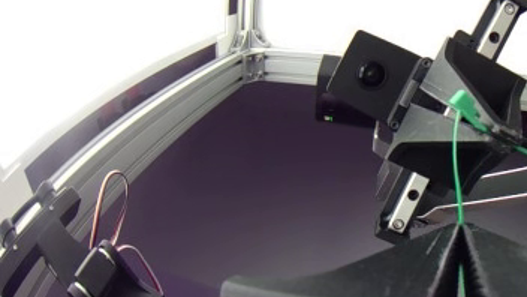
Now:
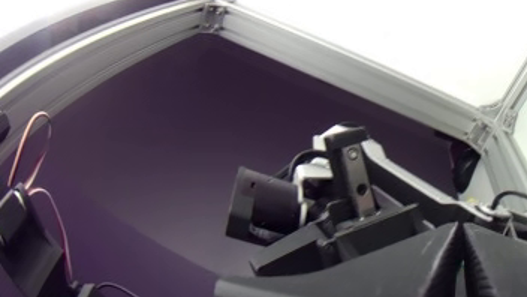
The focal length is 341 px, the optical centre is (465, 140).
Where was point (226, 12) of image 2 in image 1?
[266, 57]
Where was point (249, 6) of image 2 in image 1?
[286, 47]
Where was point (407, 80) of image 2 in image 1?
hidden
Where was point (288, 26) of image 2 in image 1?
[329, 51]
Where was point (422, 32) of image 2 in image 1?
[459, 18]
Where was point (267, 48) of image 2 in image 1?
[316, 78]
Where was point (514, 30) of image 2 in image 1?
out of view
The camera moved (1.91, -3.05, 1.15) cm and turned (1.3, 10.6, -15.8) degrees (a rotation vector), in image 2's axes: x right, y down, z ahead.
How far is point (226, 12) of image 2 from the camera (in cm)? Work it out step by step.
Same point in image 1: (266, 57)
Lens distortion: too large to triangulate
Estimated depth: about 57.8 cm
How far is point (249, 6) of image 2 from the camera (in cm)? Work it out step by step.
Same point in image 1: (286, 47)
Lens distortion: too large to triangulate
Estimated depth: about 61.4 cm
